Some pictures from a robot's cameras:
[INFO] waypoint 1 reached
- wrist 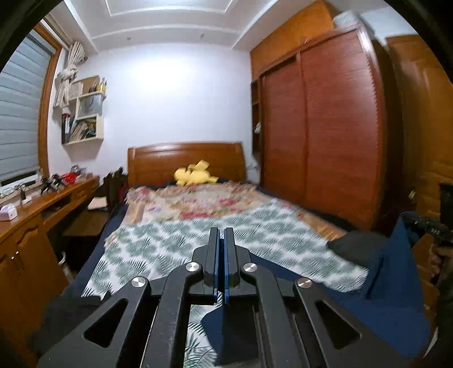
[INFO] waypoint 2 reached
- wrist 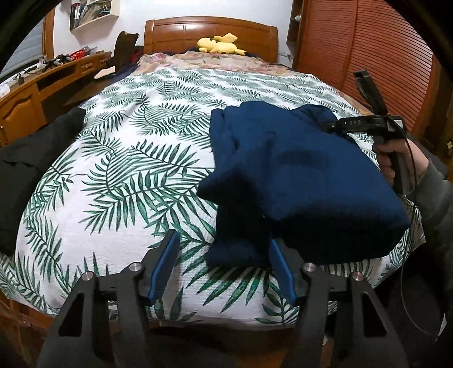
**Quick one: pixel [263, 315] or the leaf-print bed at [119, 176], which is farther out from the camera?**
the leaf-print bed at [119, 176]

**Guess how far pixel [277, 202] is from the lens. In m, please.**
0.11 m

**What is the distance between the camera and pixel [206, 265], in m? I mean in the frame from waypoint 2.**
0.12 m

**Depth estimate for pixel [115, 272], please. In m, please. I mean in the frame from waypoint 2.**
0.10 m

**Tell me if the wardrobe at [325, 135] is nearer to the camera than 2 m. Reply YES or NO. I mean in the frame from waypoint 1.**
YES

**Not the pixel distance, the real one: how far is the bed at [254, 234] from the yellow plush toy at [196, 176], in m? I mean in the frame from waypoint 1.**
1.01 m

